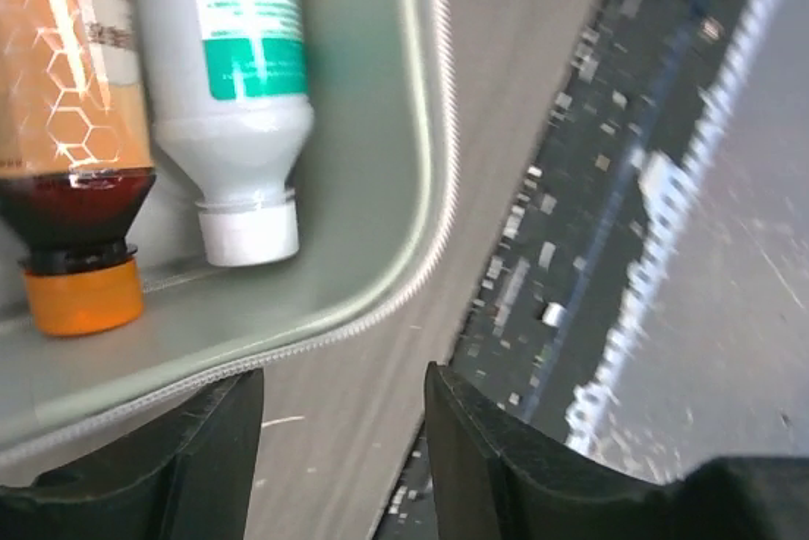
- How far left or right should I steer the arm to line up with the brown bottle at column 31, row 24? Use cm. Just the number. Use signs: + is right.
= -6.7
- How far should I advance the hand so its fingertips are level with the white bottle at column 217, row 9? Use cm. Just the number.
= 6.3
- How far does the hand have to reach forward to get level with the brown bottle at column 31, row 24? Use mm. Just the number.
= 44
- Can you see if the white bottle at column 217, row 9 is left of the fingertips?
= Yes.
